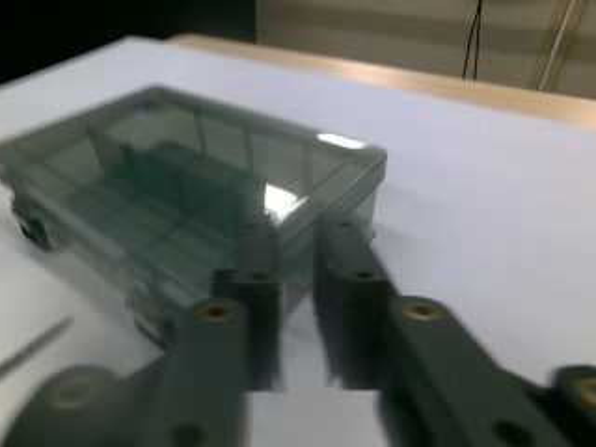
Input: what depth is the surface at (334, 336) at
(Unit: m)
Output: roughly 0.080 meters
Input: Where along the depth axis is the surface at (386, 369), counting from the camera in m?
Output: roughly 0.070 meters
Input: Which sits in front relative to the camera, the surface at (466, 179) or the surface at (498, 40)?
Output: the surface at (466, 179)
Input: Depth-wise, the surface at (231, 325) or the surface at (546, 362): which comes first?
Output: the surface at (231, 325)
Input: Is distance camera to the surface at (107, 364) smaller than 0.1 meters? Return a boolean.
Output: false
